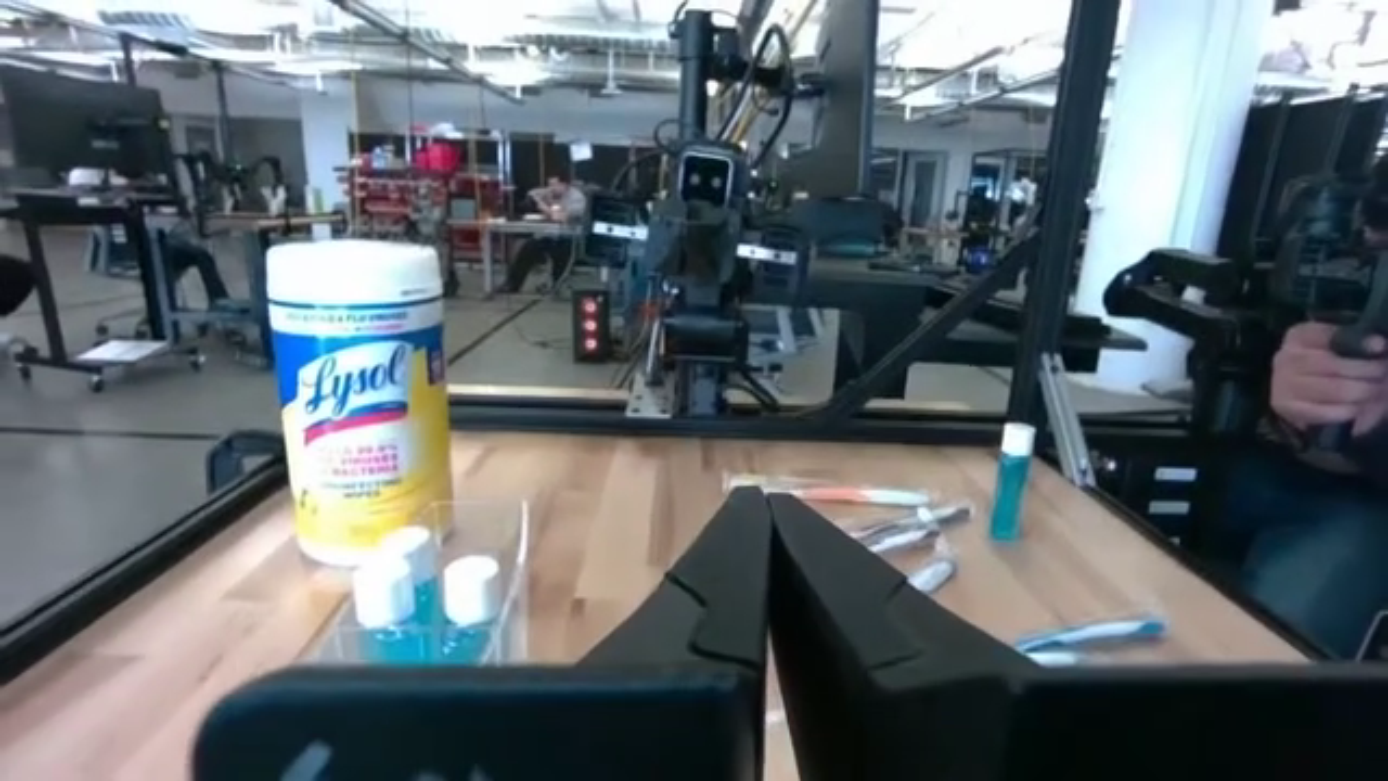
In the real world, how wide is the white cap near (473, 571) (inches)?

About 1.0 inches.

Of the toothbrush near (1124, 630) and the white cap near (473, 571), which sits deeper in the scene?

The toothbrush.

